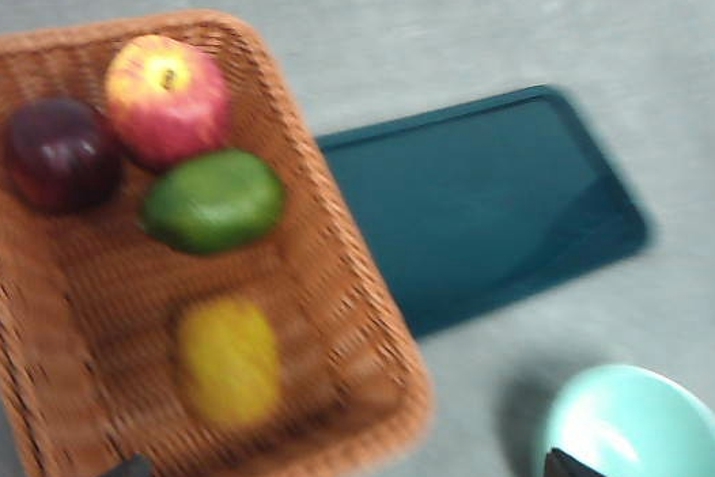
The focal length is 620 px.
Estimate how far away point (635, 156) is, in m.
0.519
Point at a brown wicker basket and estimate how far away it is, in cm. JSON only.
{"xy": [367, 341], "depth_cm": 35.0}
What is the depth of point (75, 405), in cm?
31.9
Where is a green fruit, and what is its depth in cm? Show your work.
Pixel: (215, 199)
Edge pixels: (146, 229), (278, 179)
Apparent span = √((278 - 146)² + (229 - 179)²) = 141 px
Physical span ≈ 8.1 cm
Distance from the camera = focal length × physical span / apparent span = 620 × 8.1 / 141 = 35.6 cm
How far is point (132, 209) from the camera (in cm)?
38.4
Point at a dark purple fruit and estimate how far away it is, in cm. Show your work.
Pixel: (61, 154)
Edge pixels: (56, 97), (72, 211)
Apparent span = √((72 - 56)² + (211 - 97)²) = 115 px
Physical span ≈ 6.0 cm
Distance from the camera = focal length × physical span / apparent span = 620 × 6.0 / 115 = 32.3 cm
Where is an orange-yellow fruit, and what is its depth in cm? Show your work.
Pixel: (230, 360)
Edge pixels: (224, 296), (237, 428)
Apparent span = √((237 - 224)² + (428 - 296)²) = 133 px
Physical span ≈ 6.9 cm
Distance from the camera = focal length × physical span / apparent span = 620 × 6.9 / 133 = 32.2 cm
